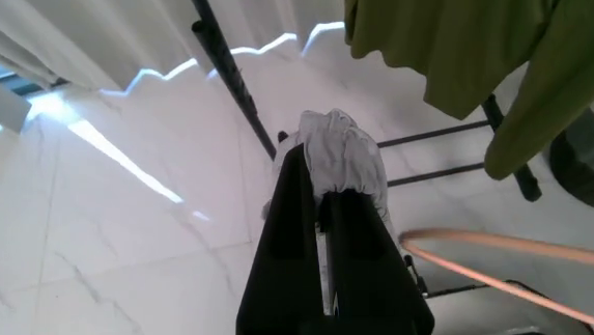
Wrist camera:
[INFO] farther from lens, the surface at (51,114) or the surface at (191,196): surface at (51,114)
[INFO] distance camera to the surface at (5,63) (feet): 4
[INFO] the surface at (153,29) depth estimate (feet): 4
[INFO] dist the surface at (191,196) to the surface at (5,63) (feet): 3
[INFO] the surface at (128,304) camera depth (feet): 4
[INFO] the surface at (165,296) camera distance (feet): 4
